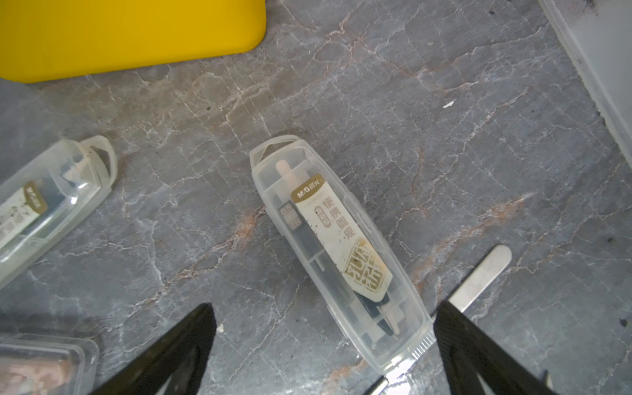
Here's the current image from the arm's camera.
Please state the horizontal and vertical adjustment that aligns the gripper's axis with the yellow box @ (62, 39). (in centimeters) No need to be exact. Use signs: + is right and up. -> -15, 10
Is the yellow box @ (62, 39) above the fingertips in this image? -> yes
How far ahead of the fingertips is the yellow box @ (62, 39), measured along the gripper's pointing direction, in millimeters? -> 88
